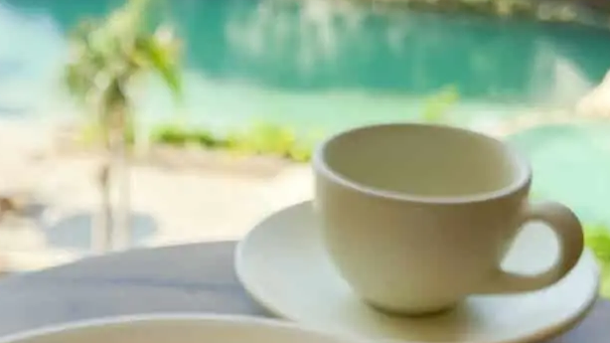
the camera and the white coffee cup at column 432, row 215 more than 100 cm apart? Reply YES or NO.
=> NO
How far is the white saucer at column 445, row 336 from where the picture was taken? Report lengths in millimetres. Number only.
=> 610
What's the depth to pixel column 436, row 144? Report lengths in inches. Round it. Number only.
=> 26
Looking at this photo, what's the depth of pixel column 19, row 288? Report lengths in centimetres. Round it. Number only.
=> 66
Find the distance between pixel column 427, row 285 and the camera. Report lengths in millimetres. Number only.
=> 608
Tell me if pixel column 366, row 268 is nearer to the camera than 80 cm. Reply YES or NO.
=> YES
